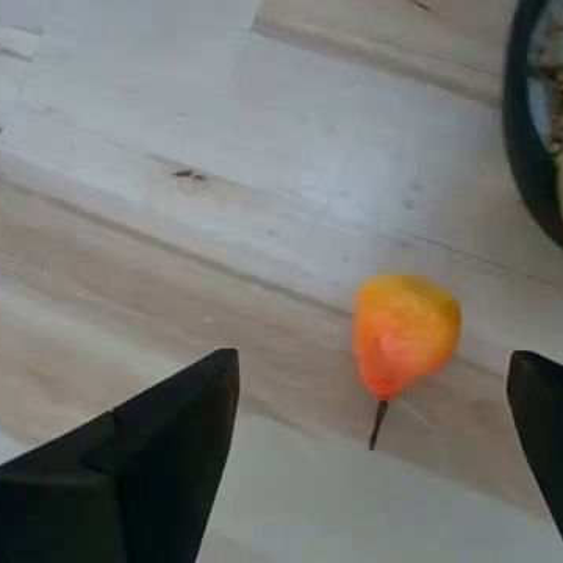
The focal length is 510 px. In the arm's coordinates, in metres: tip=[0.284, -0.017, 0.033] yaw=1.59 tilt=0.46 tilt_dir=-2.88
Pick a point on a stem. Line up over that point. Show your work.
Stem: at (379, 419)
Where the gripper would land: (381, 363)
Offset right in the picture ≈ -0.001 m
Offset up in the picture ≈ -0.019 m
Picture right, in the arm's axes = (cos(yaw), sin(yaw)) = (cos(1.59), sin(1.59)) = (-0.019, 1.000)
Picture up, in the arm's axes = (-sin(yaw), cos(yaw)) = (-1.000, -0.019)
Move = offset right · picture right + offset up · picture up = -0.001 · (-0.019, 1.000) + (-0.019) · (-1.000, -0.019) = (0.019, -0.001) m
Goal = tip + move = (0.284, -0.017) + (0.019, -0.001) = (0.303, -0.018) m
Distance to move = √(0.019² + (-0.001)²) = 0.019 m
Lined up to begin with (within 0.02 m)? 0.019 < 0.02, so yes
